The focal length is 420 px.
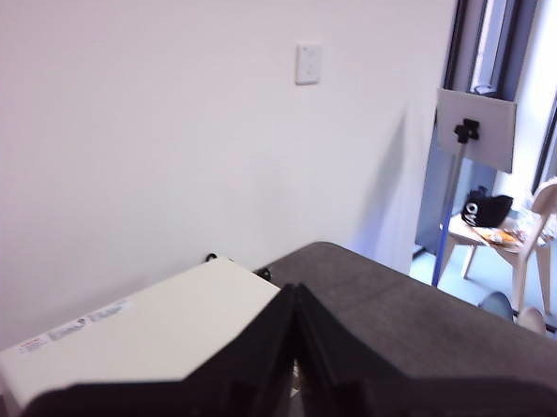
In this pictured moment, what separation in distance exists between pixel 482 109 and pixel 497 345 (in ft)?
2.334

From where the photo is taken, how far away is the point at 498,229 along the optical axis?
2105 millimetres

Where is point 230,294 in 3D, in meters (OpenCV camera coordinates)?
(-0.075, 0.134, 0.664)

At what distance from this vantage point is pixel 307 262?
3.850 feet

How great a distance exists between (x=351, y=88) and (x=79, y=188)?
0.770 meters

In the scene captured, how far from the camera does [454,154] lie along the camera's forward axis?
1.379 metres

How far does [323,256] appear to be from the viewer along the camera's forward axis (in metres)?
1.209

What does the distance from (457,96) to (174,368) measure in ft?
3.913

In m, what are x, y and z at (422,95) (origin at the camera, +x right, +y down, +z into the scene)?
(0.517, -0.408, 1.519)

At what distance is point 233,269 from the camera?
0.729m

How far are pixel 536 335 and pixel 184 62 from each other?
915mm

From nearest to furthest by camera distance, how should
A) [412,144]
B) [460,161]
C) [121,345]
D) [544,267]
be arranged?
[121,345] < [460,161] < [412,144] < [544,267]

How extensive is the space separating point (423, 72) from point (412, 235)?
28.42 inches

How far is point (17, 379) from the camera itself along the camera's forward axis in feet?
1.647

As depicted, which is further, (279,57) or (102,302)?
(279,57)

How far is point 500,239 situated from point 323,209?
1200mm

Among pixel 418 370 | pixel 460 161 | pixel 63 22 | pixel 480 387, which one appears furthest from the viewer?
pixel 460 161

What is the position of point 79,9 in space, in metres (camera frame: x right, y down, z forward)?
(-0.284, -0.284, 0.624)

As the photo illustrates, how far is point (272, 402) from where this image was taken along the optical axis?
0.088m

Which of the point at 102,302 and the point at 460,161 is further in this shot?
the point at 460,161

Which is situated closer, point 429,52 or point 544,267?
point 429,52

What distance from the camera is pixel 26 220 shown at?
671 mm

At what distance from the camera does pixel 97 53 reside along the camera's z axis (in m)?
0.664
